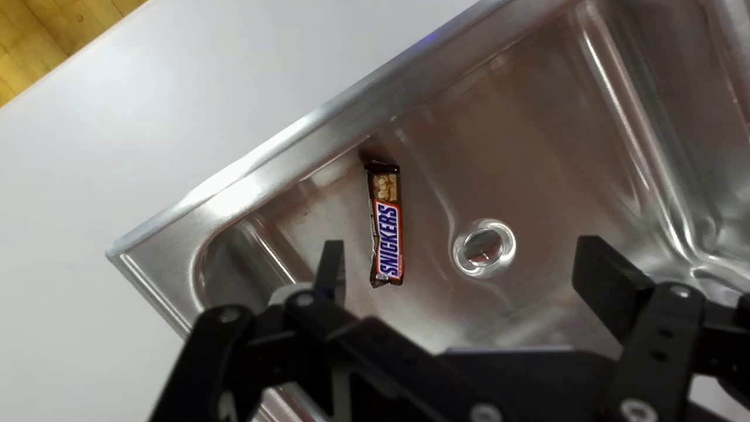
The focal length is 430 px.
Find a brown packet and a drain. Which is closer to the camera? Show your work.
Brown packet: at (384, 173), depth ≈ 40.1 cm
Drain: at (485, 244), depth ≈ 45.4 cm
Compare the depths: 40.1 < 45.4
Answer: brown packet
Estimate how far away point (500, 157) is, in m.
0.426
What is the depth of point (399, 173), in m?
0.417
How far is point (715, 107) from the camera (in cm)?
33.4
